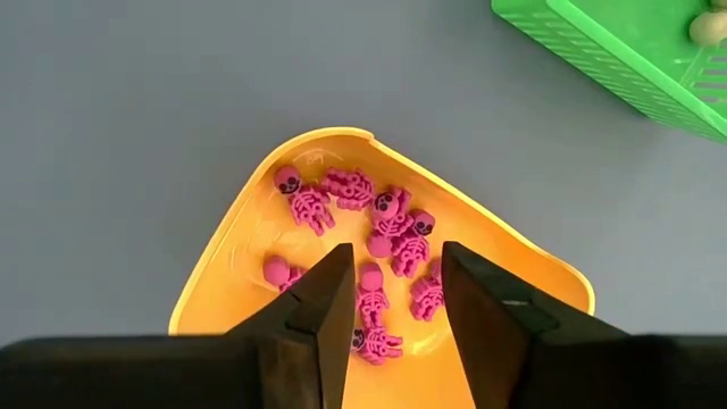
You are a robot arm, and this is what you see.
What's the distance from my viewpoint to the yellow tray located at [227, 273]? 16.2 cm
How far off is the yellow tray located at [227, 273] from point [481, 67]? 14.8 cm
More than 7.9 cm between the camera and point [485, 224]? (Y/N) Y
